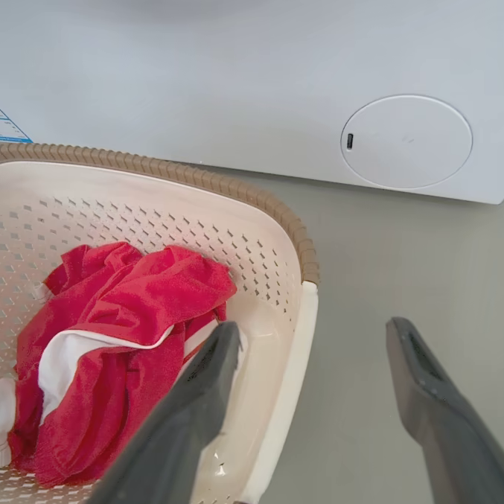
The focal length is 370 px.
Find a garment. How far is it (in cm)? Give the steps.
Location: (129, 315)
Endpoints: (3, 466), (175, 246)
Span in the image = √((175 − 3)² + (466 − 246)²) = 279 px
True span ≈ 20.2 cm
Depth = focal length × true span ÷ span in the image = 370 × 20.2 ÷ 279 = 26.8 cm
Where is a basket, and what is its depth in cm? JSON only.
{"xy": [30, 199], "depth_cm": 27.0}
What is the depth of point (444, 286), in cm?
37.9
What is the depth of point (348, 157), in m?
0.313
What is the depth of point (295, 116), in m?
0.281
